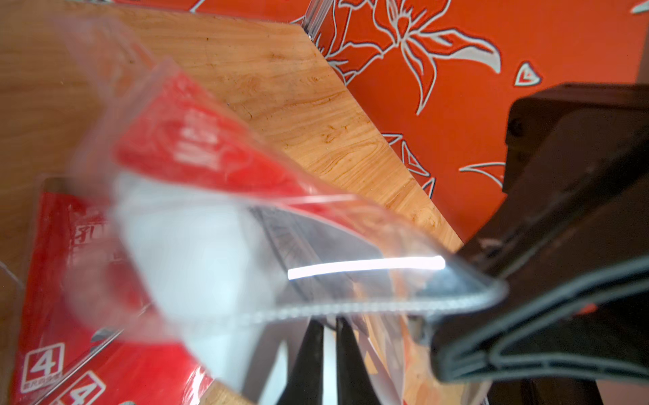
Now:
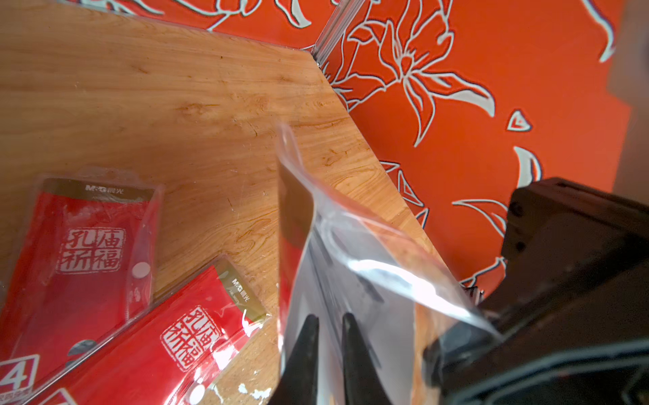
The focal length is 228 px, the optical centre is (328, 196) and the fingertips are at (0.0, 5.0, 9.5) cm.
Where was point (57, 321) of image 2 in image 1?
[77, 312]
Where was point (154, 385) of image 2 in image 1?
[174, 367]
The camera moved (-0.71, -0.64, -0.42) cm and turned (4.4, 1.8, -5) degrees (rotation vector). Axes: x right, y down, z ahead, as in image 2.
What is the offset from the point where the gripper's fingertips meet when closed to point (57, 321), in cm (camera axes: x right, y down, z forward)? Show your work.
In image 1: (77, 312)
Lens distortion: small
Without the rotation = (77, 312) rotated by (-4.4, -1.8, 5) degrees = (39, 315)
Disparity in x = 39 − 57 = -18 px
Pixels from centre = 39 − 328 = -289 px
Depth = (focal length × move right − pixels from centre × move ahead) ÷ disparity = (228 × (-0.71) − (-289) × (-0.42)) ÷ (-18) = (-161.88 − 121.38) ÷ (-18) = -283.26 ÷ (-18) = 15.7 cm
Right of the camera ≈ -18.7 cm
Down from the camera ≈ 8.2 cm
Offset = (right, down, depth) − fingertips = (-18.7, 8.2, 15.7) − (0.0, 5.0, 9.5) = (-18.7, 3.2, 6.2) cm
Between the fingers? no
